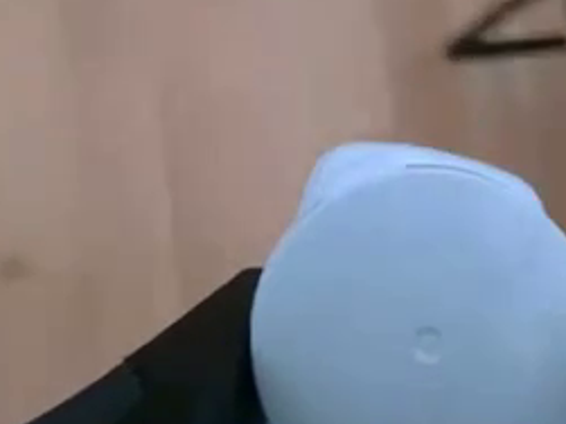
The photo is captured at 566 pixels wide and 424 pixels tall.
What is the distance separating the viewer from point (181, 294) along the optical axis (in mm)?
423

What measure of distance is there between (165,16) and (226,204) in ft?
0.380

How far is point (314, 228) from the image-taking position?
82mm

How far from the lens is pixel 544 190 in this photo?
45.3cm

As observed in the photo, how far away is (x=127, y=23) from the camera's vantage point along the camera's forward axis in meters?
0.429

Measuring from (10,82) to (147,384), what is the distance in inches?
15.20

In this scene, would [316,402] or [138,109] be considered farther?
[138,109]

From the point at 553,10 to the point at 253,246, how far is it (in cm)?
24.9

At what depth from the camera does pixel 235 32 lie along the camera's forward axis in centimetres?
43.7

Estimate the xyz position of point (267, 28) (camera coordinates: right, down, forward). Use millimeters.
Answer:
(-9, -111, 440)

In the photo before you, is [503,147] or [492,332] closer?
[492,332]

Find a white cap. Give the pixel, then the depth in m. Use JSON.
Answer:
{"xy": [427, 330], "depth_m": 0.080}

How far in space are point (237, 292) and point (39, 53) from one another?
36.8 centimetres

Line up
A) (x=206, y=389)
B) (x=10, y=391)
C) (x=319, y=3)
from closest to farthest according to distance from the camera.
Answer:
(x=206, y=389) → (x=10, y=391) → (x=319, y=3)

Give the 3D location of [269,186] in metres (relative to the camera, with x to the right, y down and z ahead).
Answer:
(-0.007, -0.016, 0.433)

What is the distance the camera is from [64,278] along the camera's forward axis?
0.416 meters

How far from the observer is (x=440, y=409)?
8.0 centimetres

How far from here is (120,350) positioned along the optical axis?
417mm
